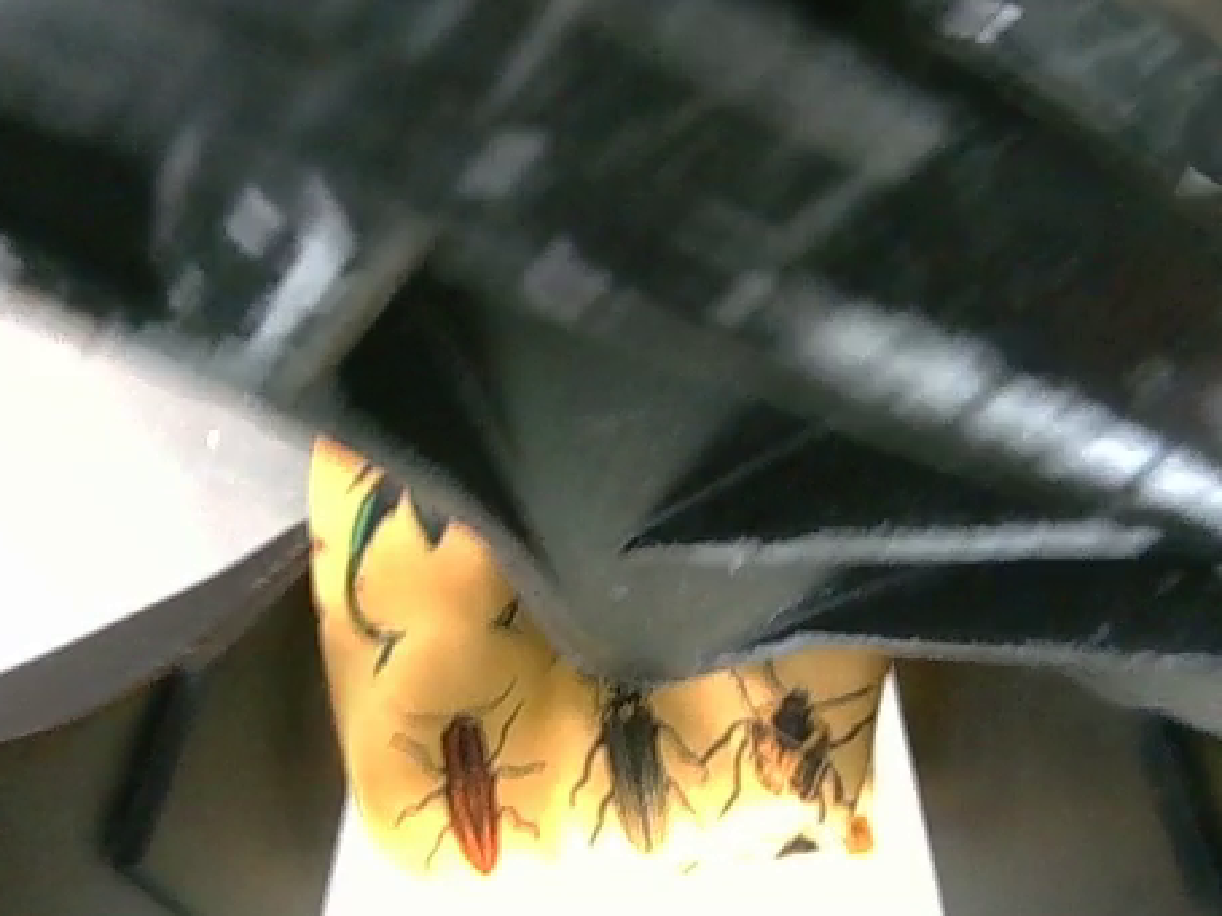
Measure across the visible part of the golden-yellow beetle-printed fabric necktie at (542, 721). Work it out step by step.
Real size ≈ 6.6 cm
Edges: (323, 637), (869, 848)
Size in pixels = √((869 - 323)² + (848 - 637)²) = 585 px
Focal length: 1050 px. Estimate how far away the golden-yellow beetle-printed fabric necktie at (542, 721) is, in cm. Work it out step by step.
Depth = focal length × real size / size in pixels = 1050 × 6.6 / 585 = 11.8 cm
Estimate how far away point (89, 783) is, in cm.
6.7
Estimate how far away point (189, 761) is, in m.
0.08
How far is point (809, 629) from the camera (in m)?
0.08
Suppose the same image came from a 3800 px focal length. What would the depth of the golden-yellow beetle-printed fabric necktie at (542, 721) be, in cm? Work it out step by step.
Depth = focal length × real size / size in pixels = 3800 × 6.6 / 585 = 42.9 cm
